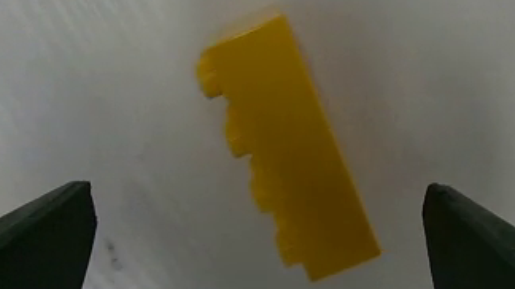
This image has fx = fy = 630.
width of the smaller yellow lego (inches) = 0.9
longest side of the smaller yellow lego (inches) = 2.7
